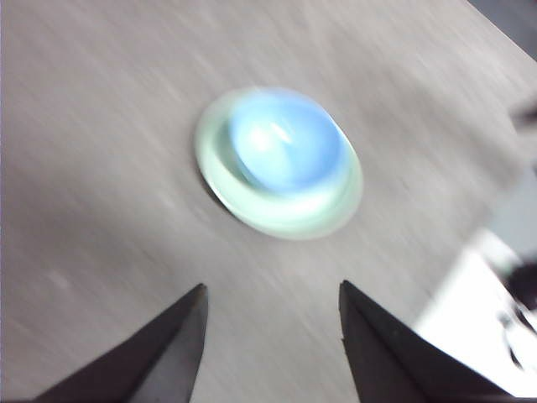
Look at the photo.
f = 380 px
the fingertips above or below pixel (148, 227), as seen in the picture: below
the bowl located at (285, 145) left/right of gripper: right
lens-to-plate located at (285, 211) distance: 453mm
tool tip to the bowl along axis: 382mm
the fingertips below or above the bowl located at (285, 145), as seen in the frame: below
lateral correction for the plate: right by 12mm
